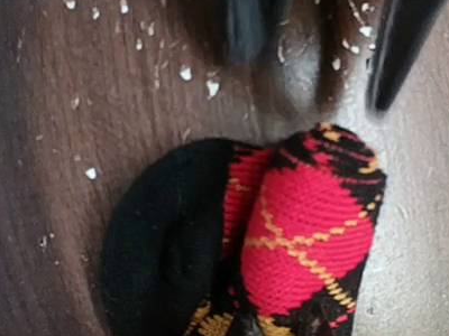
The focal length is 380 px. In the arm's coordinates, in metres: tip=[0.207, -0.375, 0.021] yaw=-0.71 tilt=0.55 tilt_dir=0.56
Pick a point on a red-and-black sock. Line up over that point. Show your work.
Red-and-black sock: at (300, 235)
Spot straight below the gripper: (281, 320)
Offset right in the picture ~ 0.001 m
Offset up in the picture ~ 0.028 m
Picture right, in the arm's axes = (cos(yaw), sin(yaw)) = (cos(-0.71), sin(-0.71)) = (0.758, -0.652)
Picture up, in the arm's axes = (-sin(yaw), cos(yaw)) = (0.652, 0.758)
Move = offset right * picture right + offset up * picture up = 0.001 * (0.758, -0.652) + 0.028 * (0.652, 0.758) = (0.019, 0.021) m
Target = tip + move = (0.207, -0.375) + (0.019, 0.021) = (0.226, -0.354) m
Distance to move = sqrt(0.019**2 + 0.021**2) = 0.028 m
Lined up before moving (within 0.02 m)? 0.028 >= 0.02, so no
